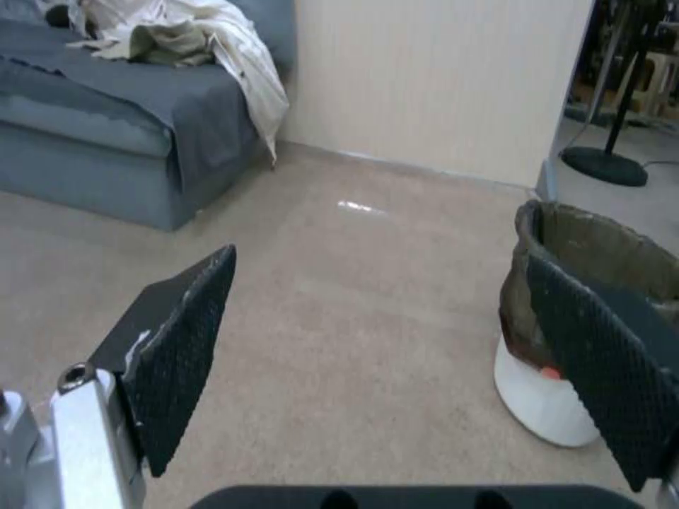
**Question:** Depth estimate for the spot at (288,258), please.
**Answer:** Approximately 90.2 cm.

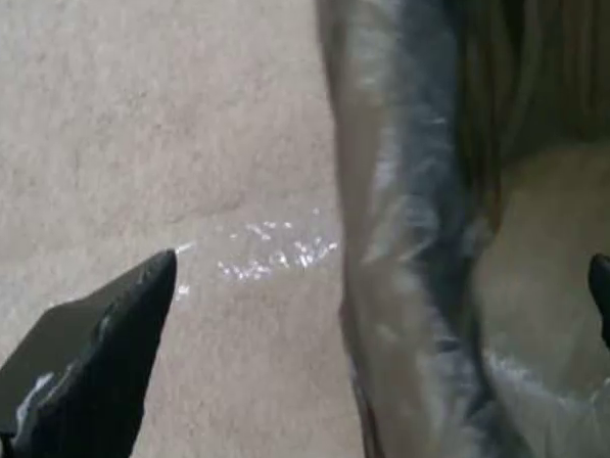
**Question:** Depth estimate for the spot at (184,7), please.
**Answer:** Approximately 40.9 cm.

